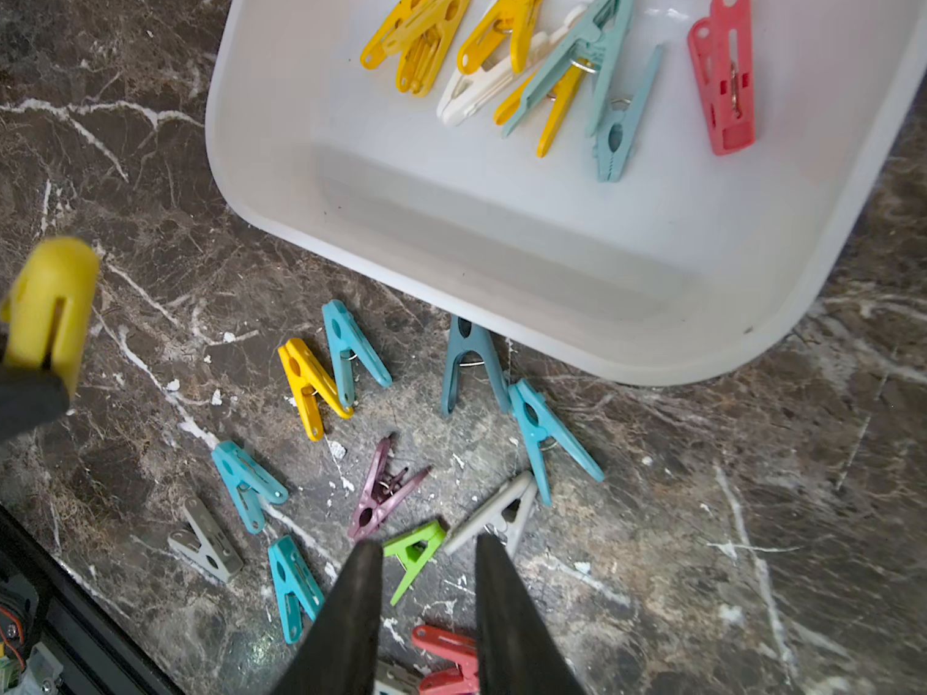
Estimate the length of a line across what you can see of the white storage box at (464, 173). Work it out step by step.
Physical size ≈ 23.7 cm
Endpoints: (213, 173), (878, 173)
Size in the image = 878 - 213 = 665 px
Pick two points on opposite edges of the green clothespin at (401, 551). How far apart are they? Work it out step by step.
Physical size ≈ 2.3 cm
Endpoints: (387, 540), (422, 568)
Size in the image = √((422 - 387)² + (568 - 540)²) = 45 px
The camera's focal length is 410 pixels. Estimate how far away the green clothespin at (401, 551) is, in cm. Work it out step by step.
Distance = focal length · physical size / size in the image = 410 · 2.3 / 45 = 21.0 cm
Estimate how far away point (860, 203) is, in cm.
11.5
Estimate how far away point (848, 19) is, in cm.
13.4
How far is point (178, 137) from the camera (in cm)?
28.3
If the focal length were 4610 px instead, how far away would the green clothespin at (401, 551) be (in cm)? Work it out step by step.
Distance = focal length · physical size / size in the image = 4610 · 2.3 / 45 = 235.6 cm
